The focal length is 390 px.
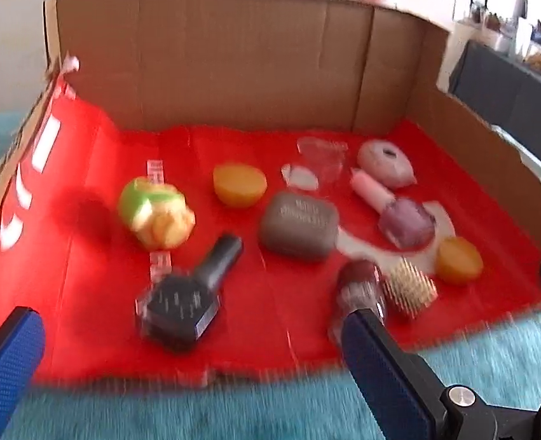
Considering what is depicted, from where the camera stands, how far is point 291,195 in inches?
10.32

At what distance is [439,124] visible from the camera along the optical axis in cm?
35.7

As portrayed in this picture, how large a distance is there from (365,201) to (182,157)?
151mm

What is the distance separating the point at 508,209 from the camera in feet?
0.93

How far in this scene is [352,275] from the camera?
0.698ft

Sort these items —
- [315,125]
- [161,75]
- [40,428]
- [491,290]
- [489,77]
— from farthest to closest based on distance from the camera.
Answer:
[489,77] → [315,125] → [161,75] → [491,290] → [40,428]

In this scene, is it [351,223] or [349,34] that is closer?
[351,223]

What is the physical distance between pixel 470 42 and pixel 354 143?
1241 millimetres

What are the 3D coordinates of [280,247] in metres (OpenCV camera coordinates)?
(0.006, 0.017, 0.238)

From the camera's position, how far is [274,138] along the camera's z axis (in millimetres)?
367

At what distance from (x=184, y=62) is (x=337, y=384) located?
273 mm

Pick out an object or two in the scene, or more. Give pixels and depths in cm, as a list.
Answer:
- purple nail-polish bottle (401, 212): 27.5 cm
- green-and-yellow toy (156, 212): 21.4 cm
- black nail-polish bottle (188, 294): 18.6 cm
- gold brush roller (410, 289): 21.4 cm
- grey case (299, 226): 24.0 cm
- open cardboard box (245, 53): 32.2 cm

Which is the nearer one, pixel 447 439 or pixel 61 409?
pixel 447 439

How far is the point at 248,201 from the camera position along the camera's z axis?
0.27 metres

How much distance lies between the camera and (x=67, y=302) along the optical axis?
0.17m

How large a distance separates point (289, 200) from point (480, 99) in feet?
4.27

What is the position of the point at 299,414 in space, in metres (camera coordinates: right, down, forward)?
(0.017, 0.092, 0.171)

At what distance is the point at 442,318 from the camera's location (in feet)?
0.74
